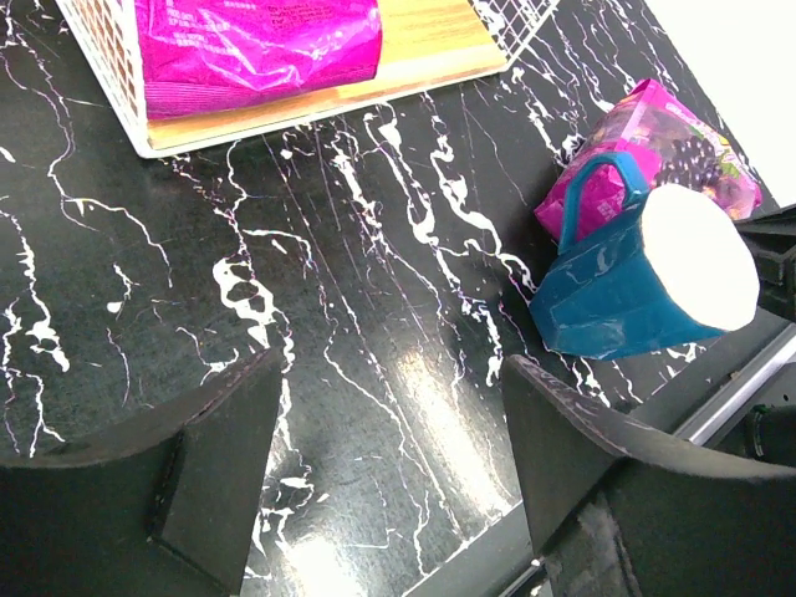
Moving the purple bag at 217,55 which way, left or right, would make it less off-centre in the picture? Right.
Is the claim 'the blue cup at 603,305 is not on the right side of the photo' correct? No.
If the camera pans right, does the purple bag at 217,55 leave the frame later or earlier than whatever is at the centre right now? Earlier.
